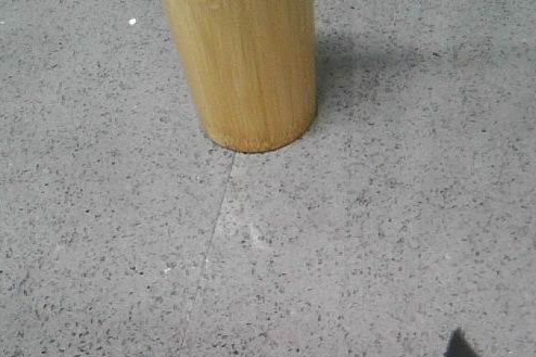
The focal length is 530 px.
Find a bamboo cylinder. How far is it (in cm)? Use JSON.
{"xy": [246, 51], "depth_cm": 27.5}
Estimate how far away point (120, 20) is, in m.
0.424
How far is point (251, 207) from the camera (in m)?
0.322
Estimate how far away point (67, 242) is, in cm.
32.0
